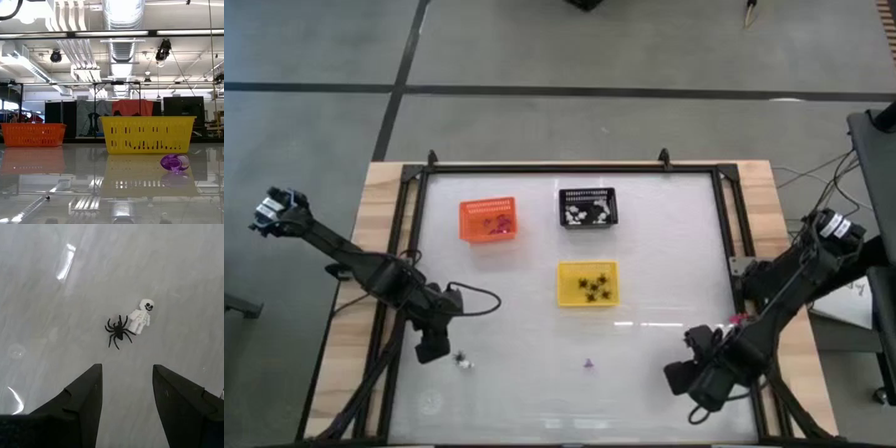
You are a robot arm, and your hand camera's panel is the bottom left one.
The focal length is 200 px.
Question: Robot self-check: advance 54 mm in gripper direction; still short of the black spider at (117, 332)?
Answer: yep

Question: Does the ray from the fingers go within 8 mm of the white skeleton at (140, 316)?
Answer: nope

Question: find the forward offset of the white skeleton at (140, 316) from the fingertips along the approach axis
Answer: 9.6 cm

